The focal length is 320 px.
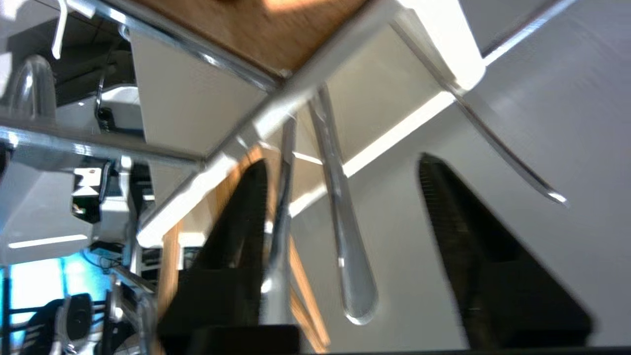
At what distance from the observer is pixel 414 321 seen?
497 mm

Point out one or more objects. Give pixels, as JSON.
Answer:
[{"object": "slim grey metal fork", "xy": [345, 236]}, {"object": "white utensil cup", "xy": [419, 29]}]

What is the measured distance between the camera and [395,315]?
494mm
